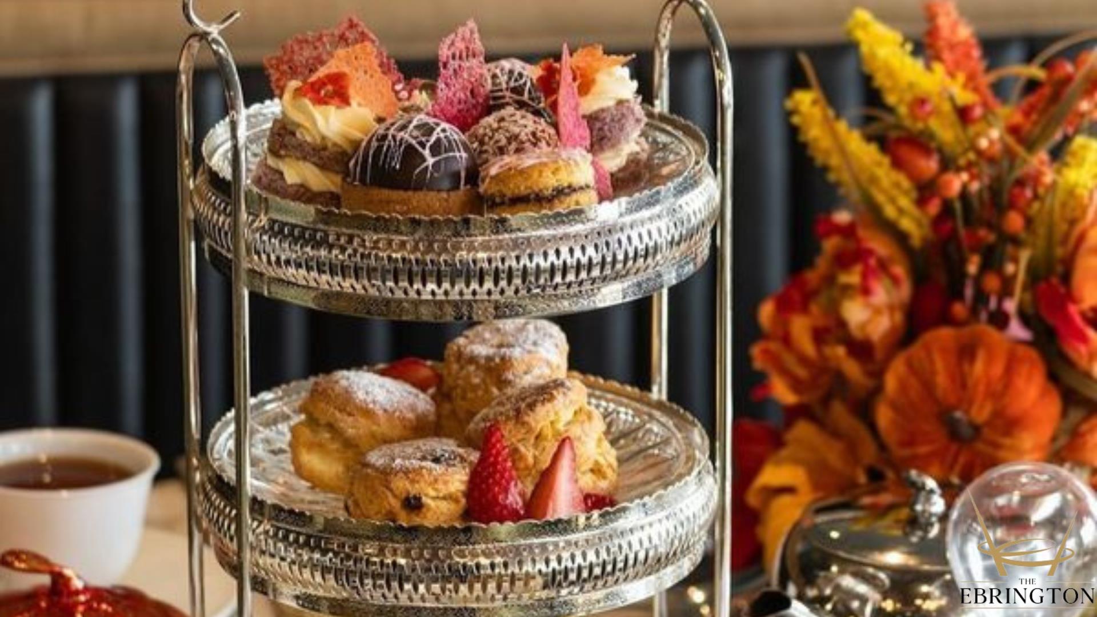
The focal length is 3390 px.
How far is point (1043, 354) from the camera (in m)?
1.82
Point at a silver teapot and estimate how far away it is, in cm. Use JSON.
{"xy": [871, 557], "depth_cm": 155.0}
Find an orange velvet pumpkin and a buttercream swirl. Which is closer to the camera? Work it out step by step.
Orange velvet pumpkin: at (965, 404), depth ≈ 181.5 cm
Buttercream swirl: at (327, 121), depth ≈ 137.9 cm
Compare the depths: 137.9 < 181.5
Closer to the camera: buttercream swirl
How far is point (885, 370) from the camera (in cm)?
186.1
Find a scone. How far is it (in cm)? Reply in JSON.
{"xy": [547, 429], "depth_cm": 138.6}
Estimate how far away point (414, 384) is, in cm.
149.2
